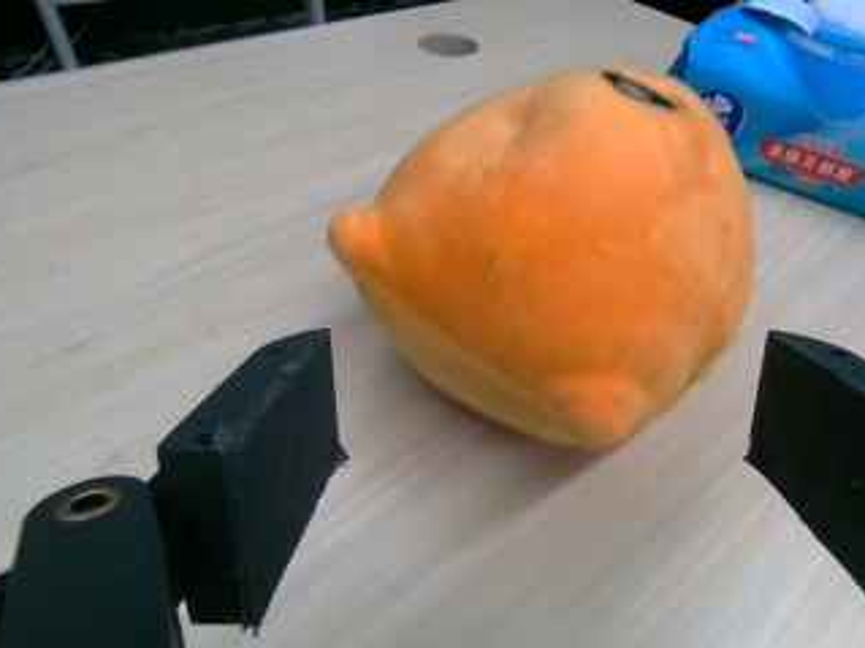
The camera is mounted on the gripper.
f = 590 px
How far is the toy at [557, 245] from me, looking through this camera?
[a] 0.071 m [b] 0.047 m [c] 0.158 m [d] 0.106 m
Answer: c
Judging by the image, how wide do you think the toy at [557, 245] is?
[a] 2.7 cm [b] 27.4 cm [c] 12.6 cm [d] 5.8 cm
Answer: c
